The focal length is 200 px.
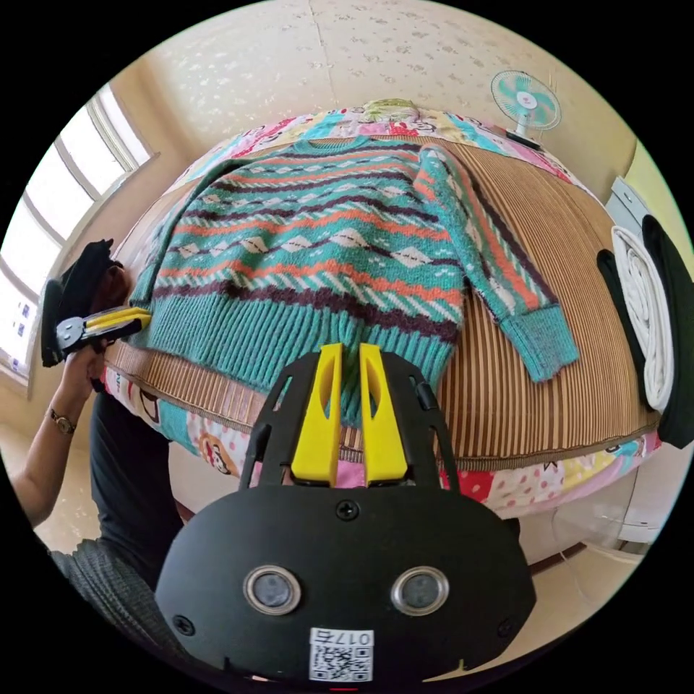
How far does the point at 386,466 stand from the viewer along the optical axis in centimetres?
6.1

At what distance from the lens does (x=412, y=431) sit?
71 mm

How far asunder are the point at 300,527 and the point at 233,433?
16.3 cm

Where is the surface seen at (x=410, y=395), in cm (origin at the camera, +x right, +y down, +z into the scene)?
(2.7, 1.8, 8.5)

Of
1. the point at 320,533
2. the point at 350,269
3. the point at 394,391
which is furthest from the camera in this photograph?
the point at 350,269

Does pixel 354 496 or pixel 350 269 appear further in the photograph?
pixel 350 269

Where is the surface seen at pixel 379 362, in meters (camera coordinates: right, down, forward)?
(0.016, 0.004, 0.104)

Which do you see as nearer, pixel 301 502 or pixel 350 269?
pixel 301 502

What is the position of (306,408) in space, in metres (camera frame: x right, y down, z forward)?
(-0.017, 0.022, 0.082)

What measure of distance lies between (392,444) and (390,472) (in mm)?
10

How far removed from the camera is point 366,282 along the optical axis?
155 mm

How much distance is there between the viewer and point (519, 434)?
0.125 metres

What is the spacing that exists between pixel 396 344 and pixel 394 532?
11.8 cm

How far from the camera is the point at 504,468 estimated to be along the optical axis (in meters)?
0.125

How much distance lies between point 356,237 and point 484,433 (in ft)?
0.633

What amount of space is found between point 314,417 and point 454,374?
0.385 ft

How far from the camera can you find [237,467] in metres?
0.165

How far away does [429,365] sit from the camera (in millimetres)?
135

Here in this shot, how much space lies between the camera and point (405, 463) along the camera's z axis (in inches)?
2.43

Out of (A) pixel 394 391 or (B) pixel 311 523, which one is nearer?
(B) pixel 311 523

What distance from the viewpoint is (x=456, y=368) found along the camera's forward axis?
145 mm

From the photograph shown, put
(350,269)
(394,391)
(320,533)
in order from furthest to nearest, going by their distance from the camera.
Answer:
1. (350,269)
2. (394,391)
3. (320,533)

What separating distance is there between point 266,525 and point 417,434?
0.058 meters
